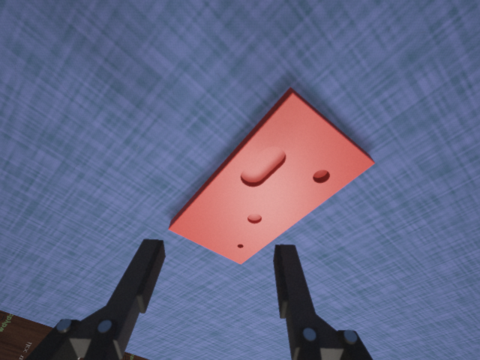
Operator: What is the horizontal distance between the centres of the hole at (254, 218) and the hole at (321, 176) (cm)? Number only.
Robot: 6.0
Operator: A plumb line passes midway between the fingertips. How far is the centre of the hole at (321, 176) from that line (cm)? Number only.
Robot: 6.7
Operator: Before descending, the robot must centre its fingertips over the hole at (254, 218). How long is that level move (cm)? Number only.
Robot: 3.7
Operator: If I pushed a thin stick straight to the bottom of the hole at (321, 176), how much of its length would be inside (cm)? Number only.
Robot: 0.6
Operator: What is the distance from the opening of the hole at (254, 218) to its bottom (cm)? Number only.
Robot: 0.3
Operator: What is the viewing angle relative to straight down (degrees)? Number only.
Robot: 38
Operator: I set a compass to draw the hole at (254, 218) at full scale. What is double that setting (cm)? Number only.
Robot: 1.1
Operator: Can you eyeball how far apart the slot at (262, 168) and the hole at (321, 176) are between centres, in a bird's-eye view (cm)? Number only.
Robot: 4.1
